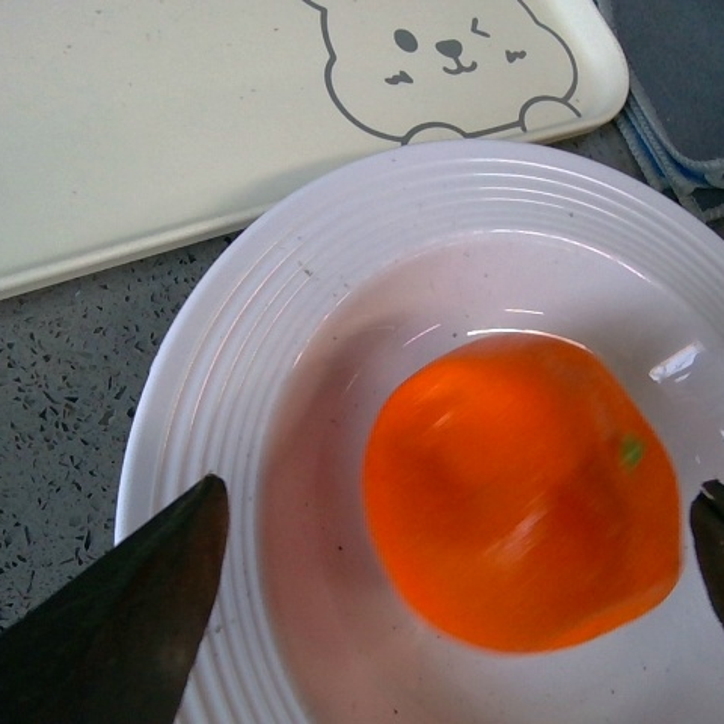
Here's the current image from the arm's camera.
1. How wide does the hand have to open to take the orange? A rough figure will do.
approx. 7 centimeters
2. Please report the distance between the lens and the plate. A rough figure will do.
approx. 14 centimeters
